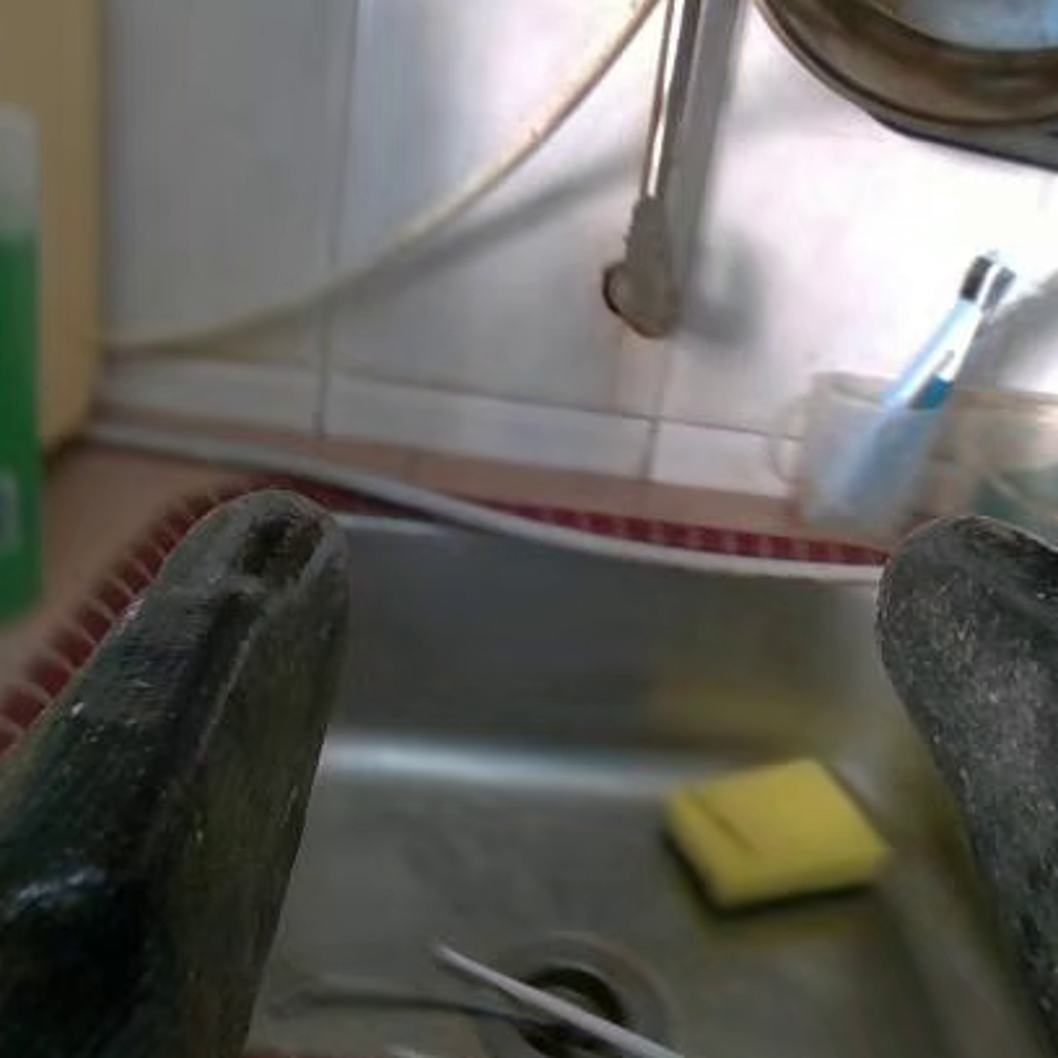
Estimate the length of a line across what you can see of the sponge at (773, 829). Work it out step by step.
Physical span ≈ 7.2 cm
Edge pixels: (760, 766), (788, 903)
Span in the image = √((788 − 760)² + (903 − 766)²) = 140 px
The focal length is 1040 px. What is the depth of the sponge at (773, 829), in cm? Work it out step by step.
Depth = focal length × physical span / span in the image = 1040 × 7.2 / 140 = 53.5 cm
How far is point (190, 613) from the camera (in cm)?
7.5
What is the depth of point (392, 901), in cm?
48.9
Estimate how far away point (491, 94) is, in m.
0.536
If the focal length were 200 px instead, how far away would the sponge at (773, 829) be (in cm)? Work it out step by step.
Depth = focal length × physical span / span in the image = 200 × 7.2 / 140 = 10.3 cm
